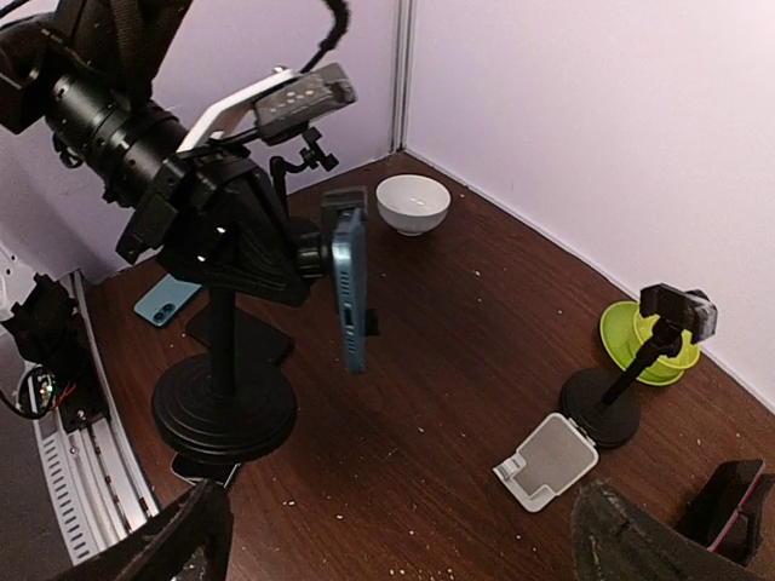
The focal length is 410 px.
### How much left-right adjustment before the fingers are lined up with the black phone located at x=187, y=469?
223 mm to the left

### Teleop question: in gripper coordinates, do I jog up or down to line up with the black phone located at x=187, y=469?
down

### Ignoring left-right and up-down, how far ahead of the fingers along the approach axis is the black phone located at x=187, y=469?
201 mm

